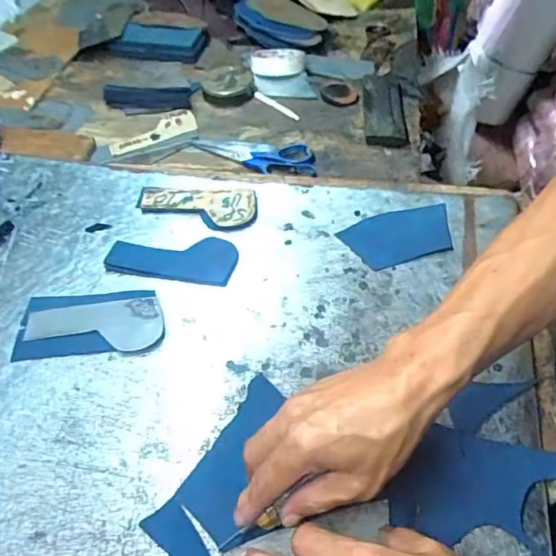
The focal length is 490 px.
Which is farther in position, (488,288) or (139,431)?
(139,431)

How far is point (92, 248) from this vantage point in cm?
52.8

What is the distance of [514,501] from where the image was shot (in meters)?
0.352

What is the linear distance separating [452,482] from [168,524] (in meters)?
0.209

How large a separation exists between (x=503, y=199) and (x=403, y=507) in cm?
33.5

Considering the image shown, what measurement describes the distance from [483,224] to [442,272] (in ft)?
0.256

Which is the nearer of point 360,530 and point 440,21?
point 360,530

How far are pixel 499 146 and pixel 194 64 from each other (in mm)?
1488

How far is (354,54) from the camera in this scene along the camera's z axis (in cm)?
84.2

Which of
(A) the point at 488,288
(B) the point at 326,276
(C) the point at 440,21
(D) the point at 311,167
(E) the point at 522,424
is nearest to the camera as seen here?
(A) the point at 488,288

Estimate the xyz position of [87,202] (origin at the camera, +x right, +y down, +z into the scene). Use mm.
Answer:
(-221, -87, 573)

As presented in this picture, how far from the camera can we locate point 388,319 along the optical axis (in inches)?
17.87

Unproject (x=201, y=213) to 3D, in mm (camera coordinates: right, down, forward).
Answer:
(-84, -71, 545)

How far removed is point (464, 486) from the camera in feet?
1.186

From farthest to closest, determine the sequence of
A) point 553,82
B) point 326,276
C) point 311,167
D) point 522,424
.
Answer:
point 553,82
point 311,167
point 326,276
point 522,424

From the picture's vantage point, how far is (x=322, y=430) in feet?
0.970

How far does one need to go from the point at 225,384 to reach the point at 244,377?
17 millimetres

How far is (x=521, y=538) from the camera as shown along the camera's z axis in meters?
0.338

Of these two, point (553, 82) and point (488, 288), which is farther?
point (553, 82)

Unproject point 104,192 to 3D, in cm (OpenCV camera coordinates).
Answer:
(-20.5, -10.1, 58.6)

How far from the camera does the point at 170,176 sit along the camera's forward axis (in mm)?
594

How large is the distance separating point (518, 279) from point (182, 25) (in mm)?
757

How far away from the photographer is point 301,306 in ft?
1.541
